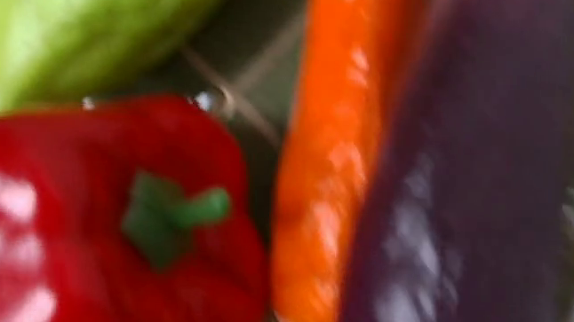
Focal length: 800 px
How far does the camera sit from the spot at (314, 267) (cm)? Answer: 16 cm
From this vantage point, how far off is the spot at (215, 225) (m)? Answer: 0.16 m
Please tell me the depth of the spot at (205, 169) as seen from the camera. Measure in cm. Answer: 17 cm
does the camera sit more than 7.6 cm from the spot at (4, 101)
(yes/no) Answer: yes
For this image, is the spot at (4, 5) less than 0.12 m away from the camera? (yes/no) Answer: no
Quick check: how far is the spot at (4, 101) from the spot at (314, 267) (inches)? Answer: 3 in
